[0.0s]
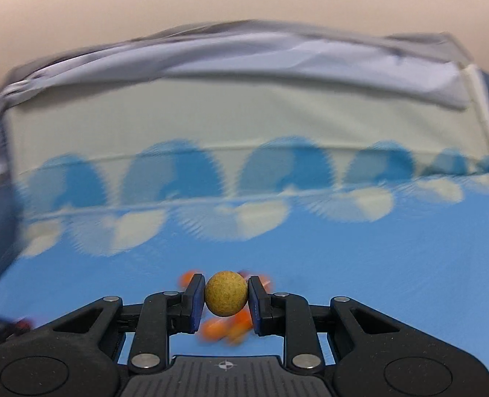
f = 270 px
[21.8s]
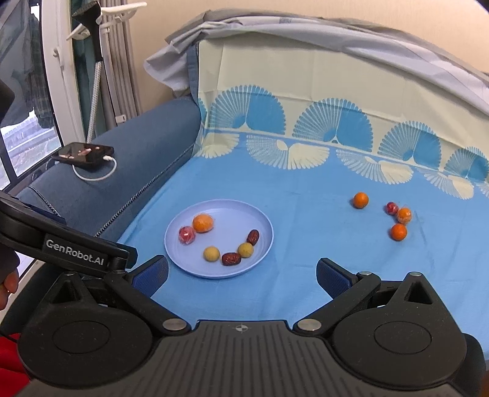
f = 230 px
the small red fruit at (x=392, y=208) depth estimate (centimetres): 45.6
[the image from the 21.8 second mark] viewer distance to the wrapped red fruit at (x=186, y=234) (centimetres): 40.7
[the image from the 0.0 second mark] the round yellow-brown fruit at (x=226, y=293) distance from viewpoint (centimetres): 12.5
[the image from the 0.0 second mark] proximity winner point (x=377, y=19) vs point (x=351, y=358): point (x=351, y=358)
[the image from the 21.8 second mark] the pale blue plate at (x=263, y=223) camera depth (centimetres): 44.1
